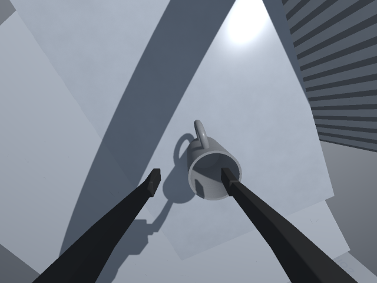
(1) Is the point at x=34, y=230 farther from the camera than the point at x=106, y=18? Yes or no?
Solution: yes
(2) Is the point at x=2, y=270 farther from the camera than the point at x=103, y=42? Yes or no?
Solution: yes
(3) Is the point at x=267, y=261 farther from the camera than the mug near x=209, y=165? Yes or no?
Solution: yes
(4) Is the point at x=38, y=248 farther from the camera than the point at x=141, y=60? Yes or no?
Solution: yes
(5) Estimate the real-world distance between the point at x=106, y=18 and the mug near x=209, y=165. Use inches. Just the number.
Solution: 11.8
